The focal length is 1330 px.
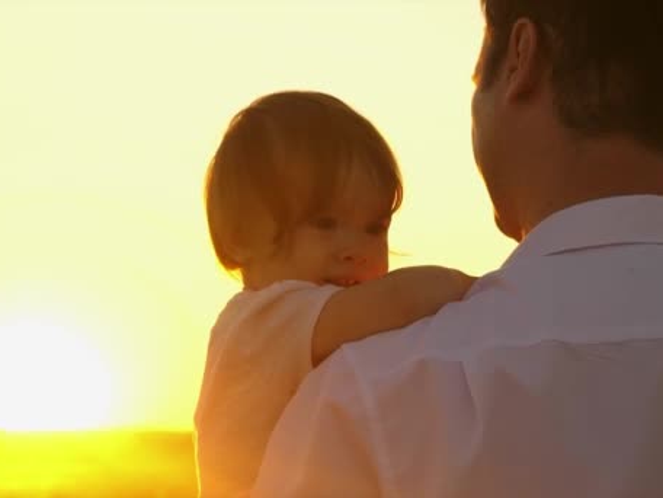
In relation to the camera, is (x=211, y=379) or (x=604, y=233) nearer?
(x=604, y=233)

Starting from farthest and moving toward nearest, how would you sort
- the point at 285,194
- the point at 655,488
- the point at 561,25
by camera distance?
the point at 285,194
the point at 561,25
the point at 655,488

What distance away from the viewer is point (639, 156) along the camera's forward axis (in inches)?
107

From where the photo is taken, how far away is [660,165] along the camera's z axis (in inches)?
108

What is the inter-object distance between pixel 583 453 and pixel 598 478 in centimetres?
5

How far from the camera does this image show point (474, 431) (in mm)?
2322

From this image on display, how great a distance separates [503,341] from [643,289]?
0.92 feet

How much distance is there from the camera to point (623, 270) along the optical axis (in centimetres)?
248

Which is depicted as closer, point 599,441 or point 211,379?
point 599,441

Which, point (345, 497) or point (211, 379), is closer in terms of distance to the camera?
point (345, 497)

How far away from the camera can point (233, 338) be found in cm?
332

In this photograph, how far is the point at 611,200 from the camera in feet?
8.63

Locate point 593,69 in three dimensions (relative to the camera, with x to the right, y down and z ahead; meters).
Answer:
(0.56, -0.38, 2.84)

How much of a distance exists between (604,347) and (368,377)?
430 millimetres

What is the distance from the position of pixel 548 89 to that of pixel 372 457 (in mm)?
953

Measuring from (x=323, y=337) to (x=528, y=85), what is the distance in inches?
28.6

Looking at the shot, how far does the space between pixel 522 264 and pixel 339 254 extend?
1314 mm

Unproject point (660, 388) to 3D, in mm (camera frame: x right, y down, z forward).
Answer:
(582, 246, 2342)

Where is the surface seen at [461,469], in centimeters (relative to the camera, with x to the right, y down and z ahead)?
(22, 38, 229)

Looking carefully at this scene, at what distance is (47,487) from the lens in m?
33.2

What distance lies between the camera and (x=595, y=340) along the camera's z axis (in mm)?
2357

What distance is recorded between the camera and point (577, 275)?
8.11 feet

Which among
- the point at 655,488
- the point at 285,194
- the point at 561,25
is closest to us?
the point at 655,488
